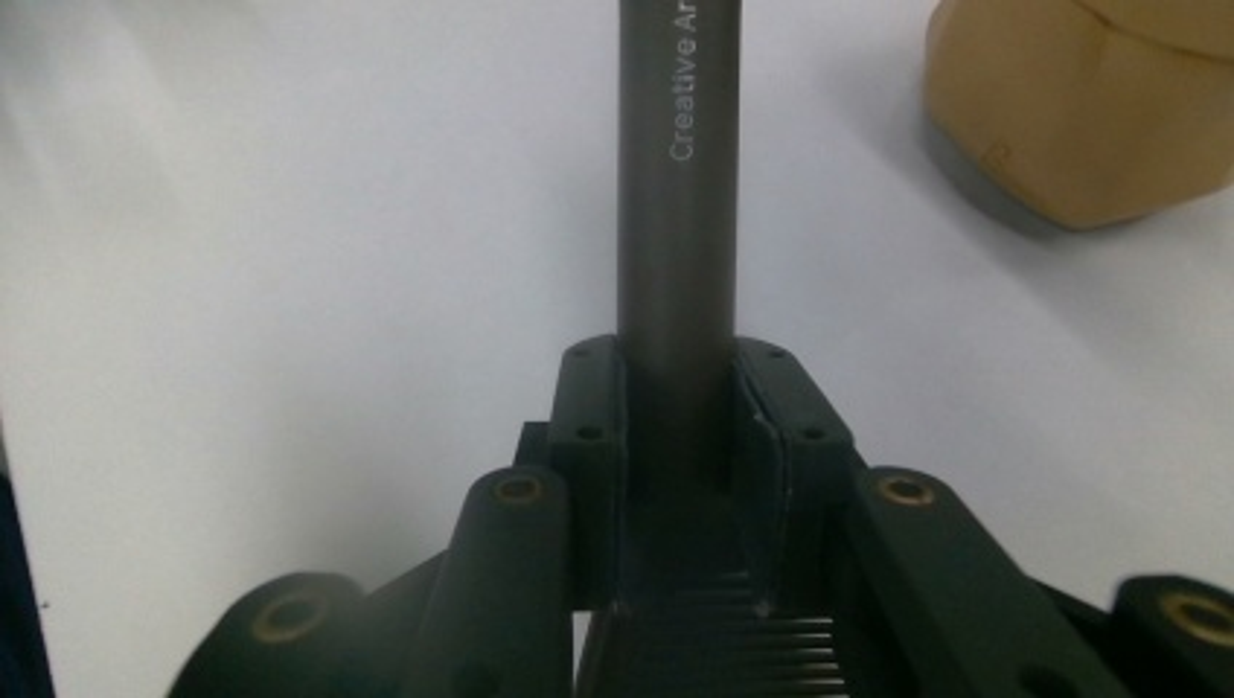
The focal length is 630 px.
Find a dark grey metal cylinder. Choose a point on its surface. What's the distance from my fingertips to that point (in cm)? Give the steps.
Where the fingertips would meet: at (666, 384), depth ~ 11.2 cm
Dark grey metal cylinder: at (679, 33), depth ~ 7.4 cm
Forward = object depth - fingertip depth = 7.4 - 11.2 = -3.8 cm
Right of the fingertips ~ -0.1 cm
Down from the fingertips ~ -4.3 cm
Distance = sqrt(forward**2 + right**2 + down**2) = sqrt((-3.8)**2 + (-0.1)**2 + (-4.3)**2) = 5.7 cm
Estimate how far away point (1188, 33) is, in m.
0.114
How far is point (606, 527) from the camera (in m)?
0.072
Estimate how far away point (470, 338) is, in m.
0.188
